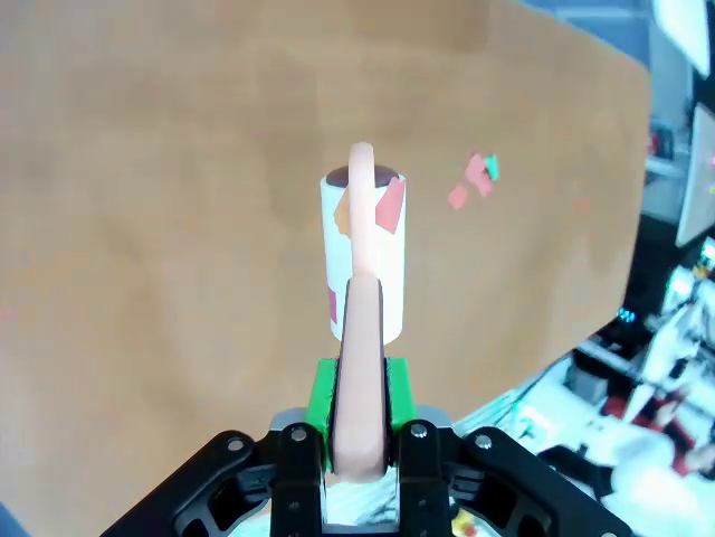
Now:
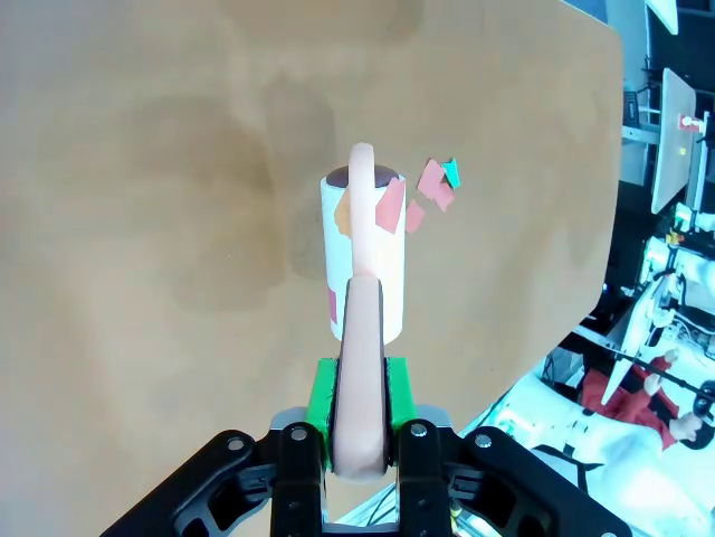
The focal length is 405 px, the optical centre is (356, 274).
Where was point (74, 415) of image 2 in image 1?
[178, 313]
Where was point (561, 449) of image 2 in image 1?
[575, 448]
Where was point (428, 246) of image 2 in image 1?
[470, 224]
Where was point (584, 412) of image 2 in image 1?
[600, 414]
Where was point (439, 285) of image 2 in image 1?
[476, 260]
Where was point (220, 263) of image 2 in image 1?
[316, 206]
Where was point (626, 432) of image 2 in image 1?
[640, 435]
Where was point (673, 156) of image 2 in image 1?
[702, 193]
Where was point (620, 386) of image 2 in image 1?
[640, 413]
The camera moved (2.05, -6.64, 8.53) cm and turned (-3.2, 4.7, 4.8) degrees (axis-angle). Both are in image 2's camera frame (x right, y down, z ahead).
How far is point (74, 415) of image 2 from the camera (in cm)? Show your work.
Match in image 1: (178, 313)
Lens distortion: too large to triangulate
Depth: about 21.4 cm
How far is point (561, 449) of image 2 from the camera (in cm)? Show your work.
Match in image 1: (575, 448)
Lens distortion: too large to triangulate
Depth: about 73.0 cm
